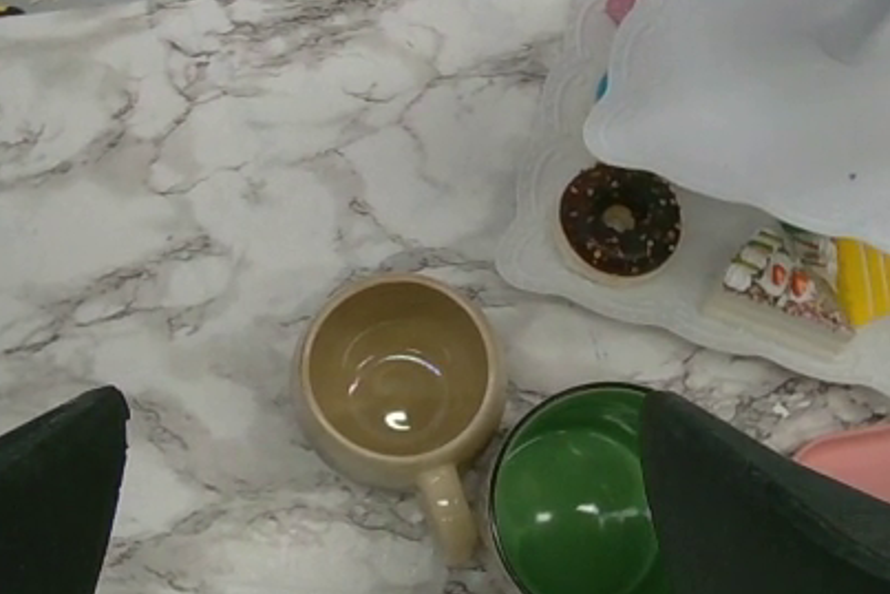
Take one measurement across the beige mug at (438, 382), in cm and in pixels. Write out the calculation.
Real size ≈ 8.9 cm
Opposite edges: (357, 480), (487, 324)
Size in the image = √((487 − 357)² + (480 − 324)²) = 203 px
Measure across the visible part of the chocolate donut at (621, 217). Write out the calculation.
Real size ≈ 6.4 cm
Opposite edges: (558, 211), (678, 232)
Size in the image = √((678 − 558)² + (232 − 211)²) = 122 px
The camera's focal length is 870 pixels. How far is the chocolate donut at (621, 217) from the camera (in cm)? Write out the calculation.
Depth = focal length × real size / size in the image = 870 × 6.4 / 122 = 45.6 cm
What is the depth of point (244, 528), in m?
0.445
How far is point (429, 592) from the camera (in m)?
0.437
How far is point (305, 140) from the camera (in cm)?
50.7
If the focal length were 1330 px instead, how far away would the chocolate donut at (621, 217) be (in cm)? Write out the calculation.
Depth = focal length × real size / size in the image = 1330 × 6.4 / 122 = 69.8 cm
